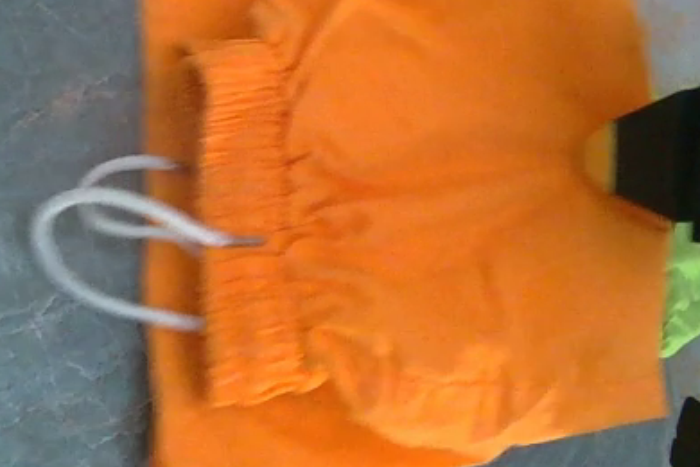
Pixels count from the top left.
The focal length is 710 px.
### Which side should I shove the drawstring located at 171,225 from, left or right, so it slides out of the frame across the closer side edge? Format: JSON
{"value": "right"}

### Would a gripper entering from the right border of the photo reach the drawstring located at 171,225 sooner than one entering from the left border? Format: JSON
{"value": "no"}

